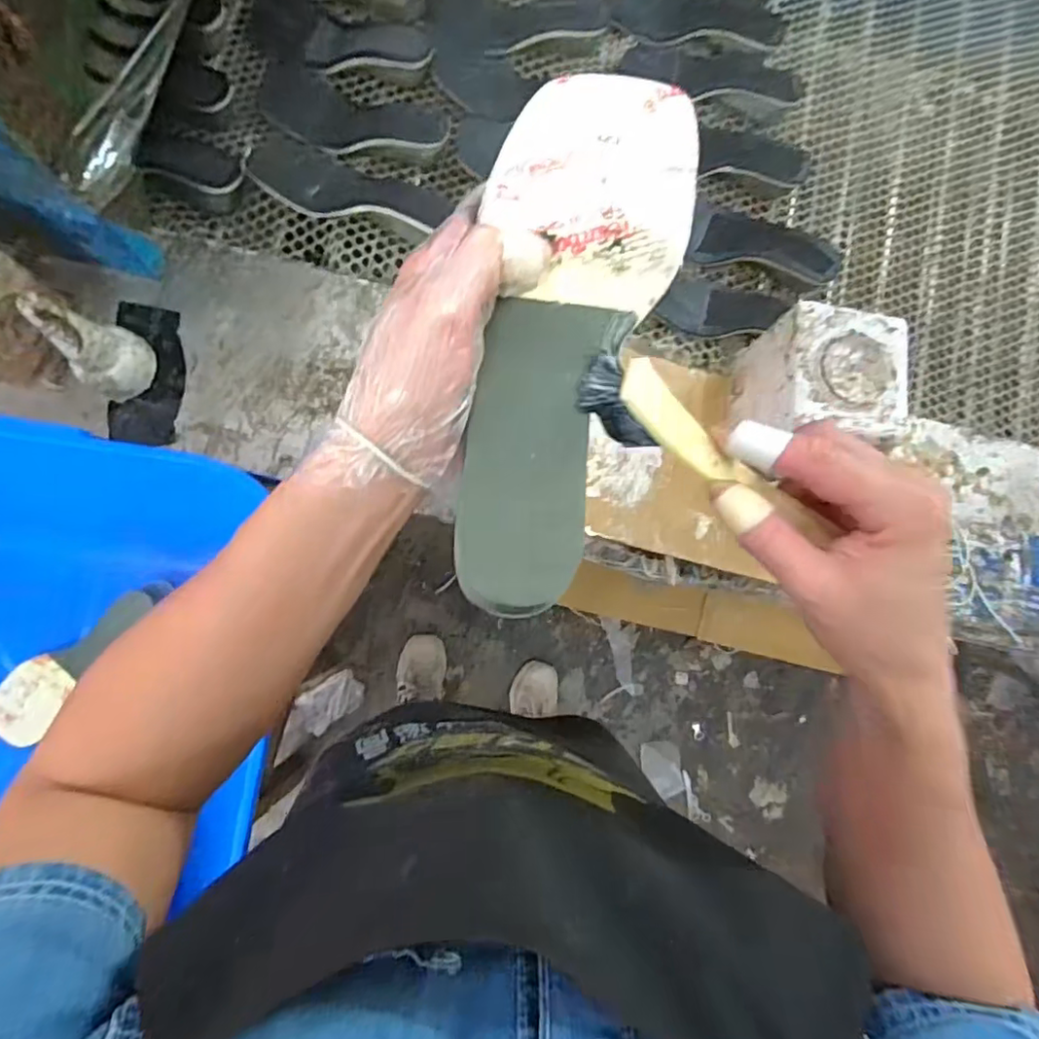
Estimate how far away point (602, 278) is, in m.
0.23
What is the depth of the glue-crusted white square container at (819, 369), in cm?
55.7
